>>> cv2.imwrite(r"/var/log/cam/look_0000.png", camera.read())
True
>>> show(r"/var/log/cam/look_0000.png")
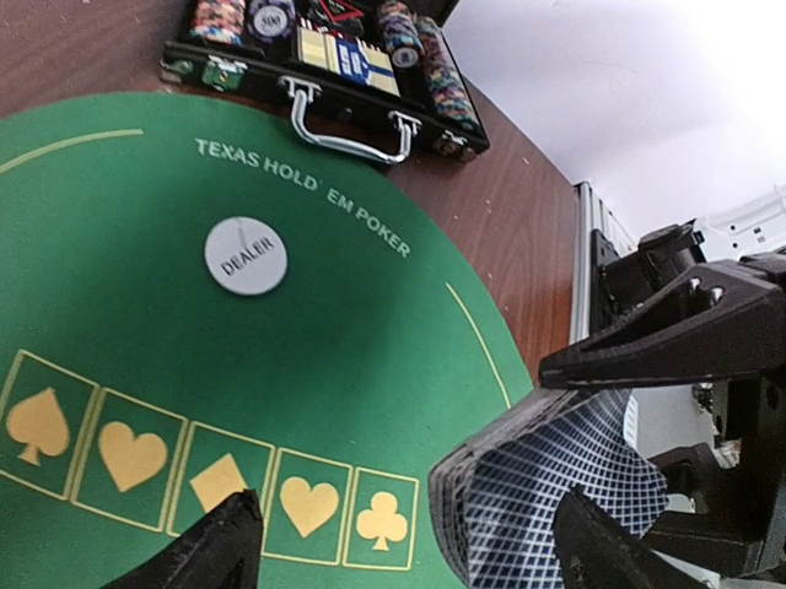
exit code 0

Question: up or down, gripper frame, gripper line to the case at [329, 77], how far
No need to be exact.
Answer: 5 inches up

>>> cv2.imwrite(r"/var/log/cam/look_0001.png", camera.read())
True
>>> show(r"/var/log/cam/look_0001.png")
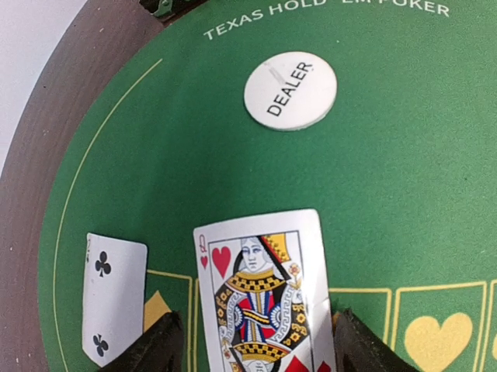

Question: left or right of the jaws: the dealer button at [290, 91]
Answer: right

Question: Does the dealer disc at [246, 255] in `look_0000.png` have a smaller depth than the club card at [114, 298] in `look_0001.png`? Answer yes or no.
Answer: no

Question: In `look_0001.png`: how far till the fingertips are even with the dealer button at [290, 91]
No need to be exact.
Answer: 3 inches

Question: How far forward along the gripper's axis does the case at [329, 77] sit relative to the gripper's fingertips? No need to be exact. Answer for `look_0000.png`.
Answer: 10 inches

